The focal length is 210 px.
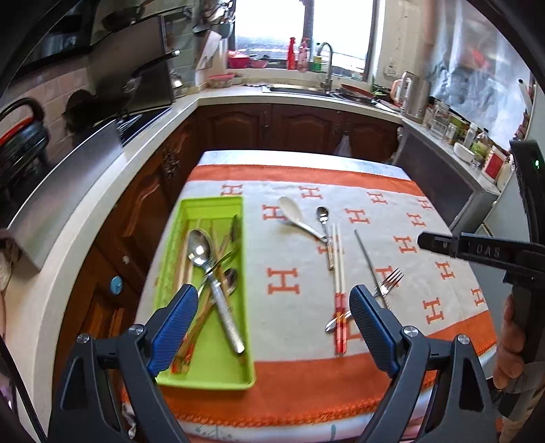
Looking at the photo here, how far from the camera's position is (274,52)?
110.7cm

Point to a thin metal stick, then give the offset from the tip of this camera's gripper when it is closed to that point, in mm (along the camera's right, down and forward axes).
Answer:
[366,256], offset (171, 10, 217)

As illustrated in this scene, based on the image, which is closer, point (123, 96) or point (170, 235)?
point (170, 235)

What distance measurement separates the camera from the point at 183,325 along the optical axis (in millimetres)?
89

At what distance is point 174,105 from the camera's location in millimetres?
719

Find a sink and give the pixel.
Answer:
(300, 89)

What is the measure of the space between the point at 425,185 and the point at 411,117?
0.47 meters

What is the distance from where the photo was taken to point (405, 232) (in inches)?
15.58

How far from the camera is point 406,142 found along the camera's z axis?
90.6cm

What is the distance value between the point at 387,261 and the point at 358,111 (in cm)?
89.4

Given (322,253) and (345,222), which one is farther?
(345,222)

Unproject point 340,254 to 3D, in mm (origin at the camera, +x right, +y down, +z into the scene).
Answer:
(119, 39, 346)

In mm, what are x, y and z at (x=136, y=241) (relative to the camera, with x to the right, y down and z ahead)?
(-333, 24, 442)

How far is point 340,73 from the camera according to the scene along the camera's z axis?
1.19 m

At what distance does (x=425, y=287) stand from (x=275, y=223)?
316 millimetres

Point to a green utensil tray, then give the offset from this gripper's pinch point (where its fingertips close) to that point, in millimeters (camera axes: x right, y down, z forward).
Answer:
(211, 375), offset (-73, 141, 74)

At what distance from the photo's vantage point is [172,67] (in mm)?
771

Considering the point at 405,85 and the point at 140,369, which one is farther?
the point at 405,85

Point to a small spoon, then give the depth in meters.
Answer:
(322, 213), 0.408 meters

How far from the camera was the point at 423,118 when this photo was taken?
0.87m

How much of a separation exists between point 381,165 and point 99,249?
0.81m

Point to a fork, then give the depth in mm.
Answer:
(388, 283), 306 mm

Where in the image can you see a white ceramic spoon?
(290, 208)
